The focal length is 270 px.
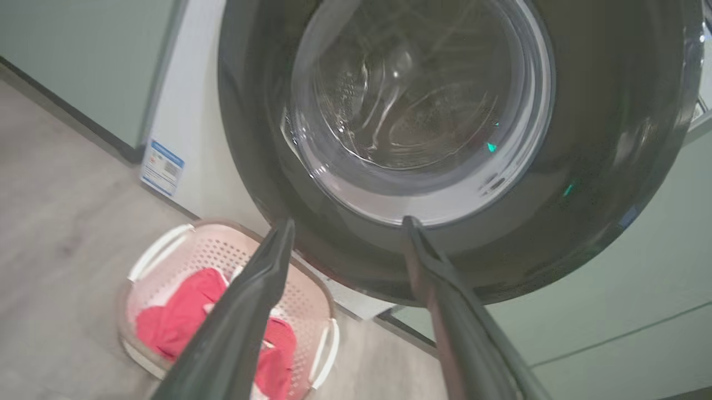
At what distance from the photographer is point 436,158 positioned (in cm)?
41.8

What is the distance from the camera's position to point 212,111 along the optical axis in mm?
415

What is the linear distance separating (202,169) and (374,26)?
1.203 ft

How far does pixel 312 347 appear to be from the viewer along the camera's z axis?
17.27 inches

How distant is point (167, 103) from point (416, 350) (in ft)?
2.88

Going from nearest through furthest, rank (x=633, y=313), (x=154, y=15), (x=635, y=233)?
1. (x=154, y=15)
2. (x=635, y=233)
3. (x=633, y=313)

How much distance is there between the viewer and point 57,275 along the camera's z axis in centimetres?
40.6

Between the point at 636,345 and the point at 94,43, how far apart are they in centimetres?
129.3

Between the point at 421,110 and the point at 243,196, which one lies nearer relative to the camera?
the point at 421,110

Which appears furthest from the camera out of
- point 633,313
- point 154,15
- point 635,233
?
point 633,313

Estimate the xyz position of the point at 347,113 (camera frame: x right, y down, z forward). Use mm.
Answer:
(-12, -152, 417)

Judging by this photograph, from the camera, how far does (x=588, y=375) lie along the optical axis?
761mm

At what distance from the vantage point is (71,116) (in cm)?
48.0

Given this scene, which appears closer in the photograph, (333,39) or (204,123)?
(333,39)

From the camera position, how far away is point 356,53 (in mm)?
368

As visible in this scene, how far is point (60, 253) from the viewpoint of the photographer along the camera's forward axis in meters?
0.42

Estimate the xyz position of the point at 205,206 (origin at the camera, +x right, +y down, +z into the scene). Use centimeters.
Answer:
(-29.7, -1.0, 53.6)

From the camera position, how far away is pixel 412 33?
13.46 inches

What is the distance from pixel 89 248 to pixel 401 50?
0.60 m

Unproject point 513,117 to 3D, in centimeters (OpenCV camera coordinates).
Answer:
(20.2, -12.1, 34.4)

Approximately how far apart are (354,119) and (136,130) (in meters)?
0.38

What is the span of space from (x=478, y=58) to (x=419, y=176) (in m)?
0.17

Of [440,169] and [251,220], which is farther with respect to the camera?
[251,220]
